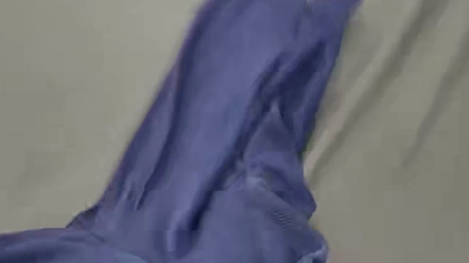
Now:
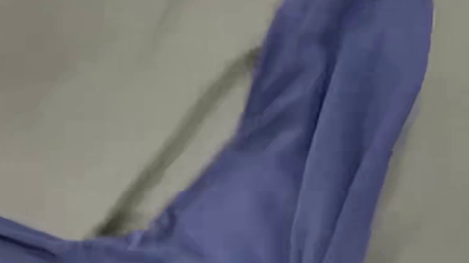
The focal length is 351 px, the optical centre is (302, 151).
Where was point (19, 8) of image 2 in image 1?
[96, 83]
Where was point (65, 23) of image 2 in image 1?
[150, 103]
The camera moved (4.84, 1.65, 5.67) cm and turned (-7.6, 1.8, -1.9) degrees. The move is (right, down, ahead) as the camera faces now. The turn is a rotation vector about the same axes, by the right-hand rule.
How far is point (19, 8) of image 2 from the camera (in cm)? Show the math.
Match in image 1: (96, 83)
Lens distortion: too large to triangulate
Estimated depth ≈ 24.4 cm
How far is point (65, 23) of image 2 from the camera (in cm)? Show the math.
Match in image 1: (150, 103)
Lens distortion: too large to triangulate
Estimated depth ≈ 23.7 cm
